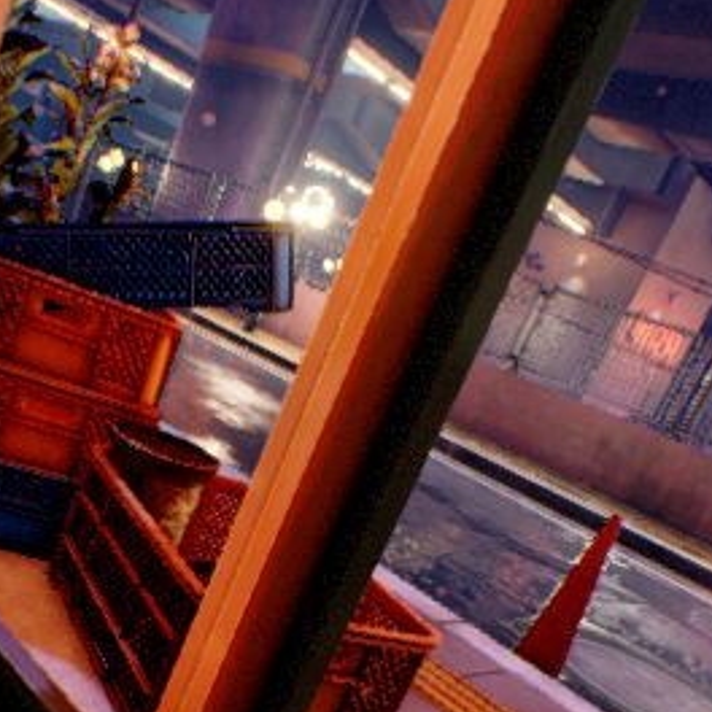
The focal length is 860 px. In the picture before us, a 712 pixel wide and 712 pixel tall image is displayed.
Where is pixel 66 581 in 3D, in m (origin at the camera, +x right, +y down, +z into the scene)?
(-0.79, 0.61, 2.21)

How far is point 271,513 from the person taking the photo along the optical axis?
1.07m

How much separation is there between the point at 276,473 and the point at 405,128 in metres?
0.42

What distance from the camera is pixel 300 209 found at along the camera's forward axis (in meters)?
14.2

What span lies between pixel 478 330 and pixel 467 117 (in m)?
0.24

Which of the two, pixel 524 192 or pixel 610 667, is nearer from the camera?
pixel 524 192

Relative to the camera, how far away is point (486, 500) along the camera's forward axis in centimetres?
885

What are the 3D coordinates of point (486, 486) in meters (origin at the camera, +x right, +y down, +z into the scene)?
(1.43, 1.53, 9.87)

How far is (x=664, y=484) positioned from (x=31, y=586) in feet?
34.1

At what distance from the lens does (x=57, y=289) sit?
230 centimetres

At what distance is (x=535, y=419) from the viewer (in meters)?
12.6

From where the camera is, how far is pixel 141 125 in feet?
195

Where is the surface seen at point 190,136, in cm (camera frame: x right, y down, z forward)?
(-395, -481, 2117)

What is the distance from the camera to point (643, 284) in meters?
32.6

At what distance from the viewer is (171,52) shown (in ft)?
113

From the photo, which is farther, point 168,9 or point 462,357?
point 168,9

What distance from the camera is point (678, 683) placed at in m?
4.93

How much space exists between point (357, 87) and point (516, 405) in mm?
22724

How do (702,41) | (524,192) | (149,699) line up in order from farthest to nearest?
(702,41) > (149,699) > (524,192)

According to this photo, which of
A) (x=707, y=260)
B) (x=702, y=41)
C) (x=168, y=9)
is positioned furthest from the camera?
(x=707, y=260)

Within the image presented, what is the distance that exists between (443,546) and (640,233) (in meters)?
28.8

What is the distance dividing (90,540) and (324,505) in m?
1.26
